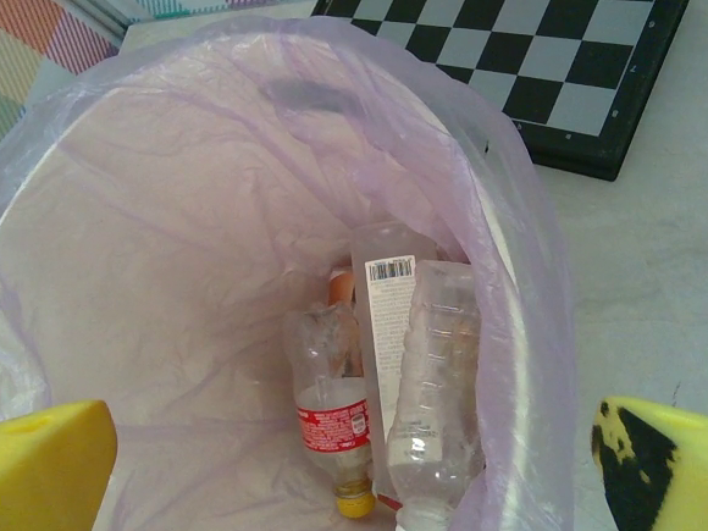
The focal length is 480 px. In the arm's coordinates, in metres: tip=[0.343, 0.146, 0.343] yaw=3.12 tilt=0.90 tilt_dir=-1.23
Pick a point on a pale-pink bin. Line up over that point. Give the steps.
Pale-pink bin: at (180, 230)
Where the gripper would land: (524, 421)
Error right in the picture ≈ -0.175 m
Error up in the picture ≈ 0.117 m
Picture right, in the arm's axes = (cos(yaw), sin(yaw)) = (cos(3.12), sin(3.12)) = (-1.000, 0.022)
Picture up, in the arm's axes = (-sin(yaw), cos(yaw)) = (-0.022, -1.000)
Move = error right × picture right + error up × picture up = -0.175 × (-1.000, 0.022) + 0.117 × (-0.022, -1.000) = (0.172, -0.121) m
Goal = tip + move = (0.343, 0.146) + (0.172, -0.121) = (0.515, 0.025) m
Length of the move = √(0.172² + (-0.121)²) = 0.210 m
Already lined up (within 0.02 m)? 0.210 ≥ 0.02, so no
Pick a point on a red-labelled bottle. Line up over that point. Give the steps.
Red-labelled bottle: at (333, 418)
Where the gripper would land: (524, 421)
Error right in the picture ≈ -0.116 m
Error up in the picture ≈ 0.003 m
Picture right, in the arm's axes = (cos(yaw), sin(yaw)) = (cos(3.12), sin(3.12)) = (-1.000, 0.022)
Picture up, in the arm's axes = (-sin(yaw), cos(yaw)) = (-0.022, -1.000)
Move = error right × picture right + error up × picture up = -0.116 × (-1.000, 0.022) + 0.003 × (-0.022, -1.000) = (0.116, -0.006) m
Goal = tip + move = (0.343, 0.146) + (0.116, -0.006) = (0.459, 0.140) m
Length of the move = √(0.116² + (-0.006)²) = 0.116 m
Already lined up (within 0.02 m)? 0.116 ≥ 0.02, so no
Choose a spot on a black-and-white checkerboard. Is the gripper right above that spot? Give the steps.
Black-and-white checkerboard: at (534, 34)
Where the gripper would land: (524, 421)
Error right in the picture ≈ 0.057 m
Error up in the picture ≈ 0.316 m
Picture right, in the arm's axes = (cos(yaw), sin(yaw)) = (cos(3.12), sin(3.12)) = (-1.000, 0.022)
Picture up, in the arm's axes = (-sin(yaw), cos(yaw)) = (-0.022, -1.000)
Move = error right × picture right + error up × picture up = 0.057 × (-1.000, 0.022) + 0.316 × (-0.022, -1.000) = (-0.064, -0.315) m
Goal = tip + move = (0.343, 0.146) + (-0.064, -0.315) = (0.279, -0.169) m
Length of the move = √((-0.064)² + (-0.315)²) = 0.321 m
Lined up (within 0.02 m)? 0.321 ≥ 0.02, so no
